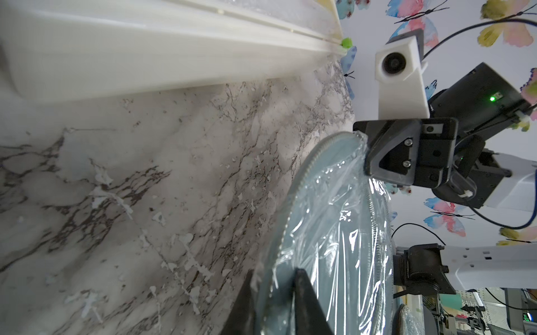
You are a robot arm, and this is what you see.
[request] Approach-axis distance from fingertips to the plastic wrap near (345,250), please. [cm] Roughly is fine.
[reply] 5 centimetres.
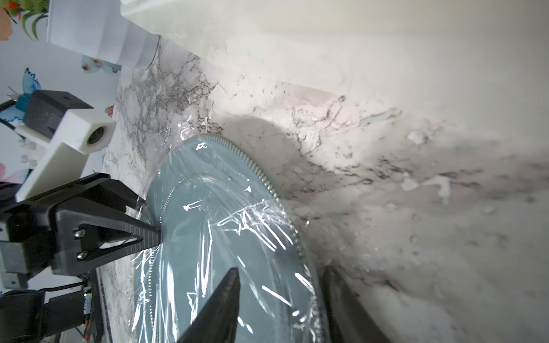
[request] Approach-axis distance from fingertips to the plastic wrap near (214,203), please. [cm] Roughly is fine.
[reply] 6 centimetres.
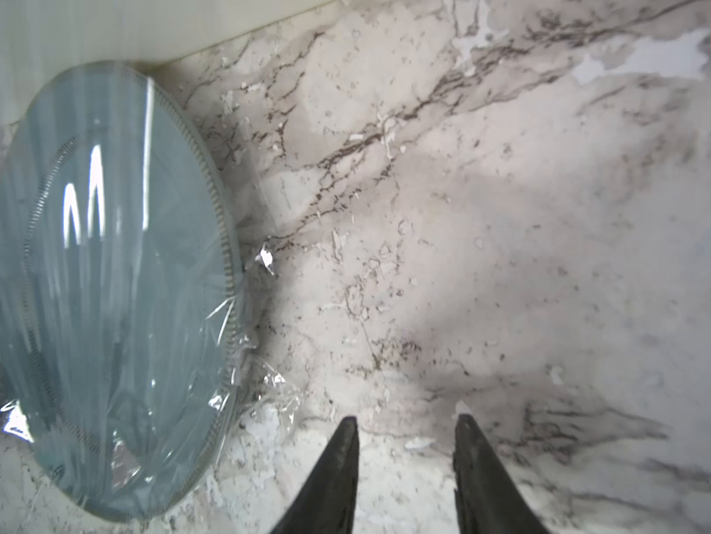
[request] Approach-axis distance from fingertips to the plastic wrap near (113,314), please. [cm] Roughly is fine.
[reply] 8 centimetres.
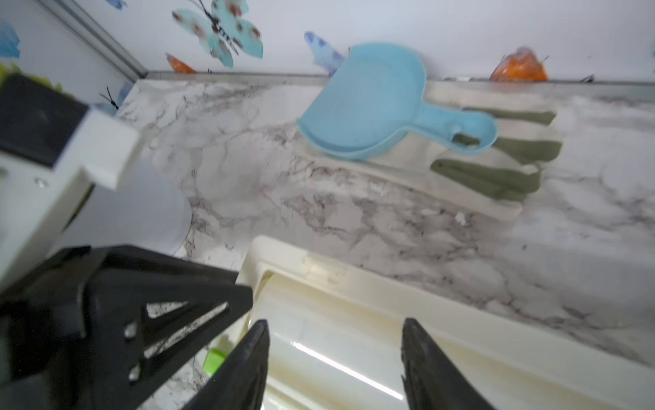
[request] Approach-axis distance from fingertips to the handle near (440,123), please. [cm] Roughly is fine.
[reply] 16 centimetres.
